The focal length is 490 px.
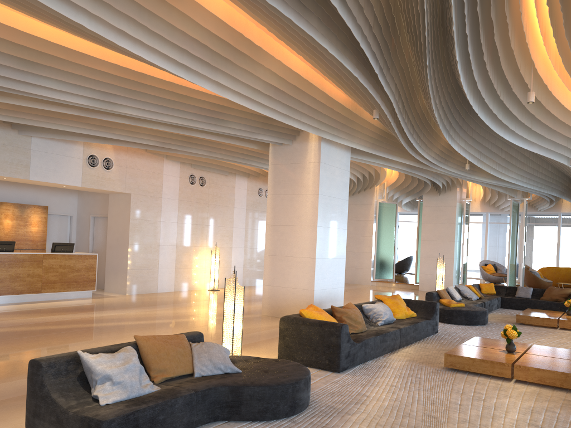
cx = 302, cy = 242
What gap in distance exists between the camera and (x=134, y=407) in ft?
11.3

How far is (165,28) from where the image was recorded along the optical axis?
17.5ft

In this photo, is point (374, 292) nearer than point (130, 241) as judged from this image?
No

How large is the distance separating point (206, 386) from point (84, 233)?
11.5 m

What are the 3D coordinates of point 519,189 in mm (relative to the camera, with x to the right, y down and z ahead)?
(6686, -1646, 15252)

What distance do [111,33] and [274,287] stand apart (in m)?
6.07

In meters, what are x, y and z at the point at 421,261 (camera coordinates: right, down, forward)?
(4.42, 0.69, 18.32)

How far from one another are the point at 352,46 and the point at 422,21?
0.85m

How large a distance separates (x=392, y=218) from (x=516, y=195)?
4715 mm

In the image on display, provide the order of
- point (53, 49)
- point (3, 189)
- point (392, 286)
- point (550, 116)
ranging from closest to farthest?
point (53, 49)
point (550, 116)
point (3, 189)
point (392, 286)

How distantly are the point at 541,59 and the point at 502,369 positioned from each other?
4.12 meters

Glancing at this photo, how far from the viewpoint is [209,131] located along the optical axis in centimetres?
909

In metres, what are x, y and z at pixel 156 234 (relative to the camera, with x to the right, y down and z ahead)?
(-3.95, -0.21, 13.41)

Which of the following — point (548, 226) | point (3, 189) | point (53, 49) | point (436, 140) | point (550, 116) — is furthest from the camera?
point (548, 226)

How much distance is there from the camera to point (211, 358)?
442 cm

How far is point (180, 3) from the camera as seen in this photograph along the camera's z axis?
5.04 m

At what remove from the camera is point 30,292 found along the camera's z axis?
10585 mm

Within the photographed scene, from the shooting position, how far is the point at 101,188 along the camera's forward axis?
39.1 ft

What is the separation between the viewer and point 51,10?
469cm

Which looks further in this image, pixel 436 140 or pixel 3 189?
pixel 3 189

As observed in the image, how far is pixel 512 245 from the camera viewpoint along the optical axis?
17.2m

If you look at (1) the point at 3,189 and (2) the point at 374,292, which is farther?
(2) the point at 374,292

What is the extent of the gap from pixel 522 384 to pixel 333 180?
5.60 metres
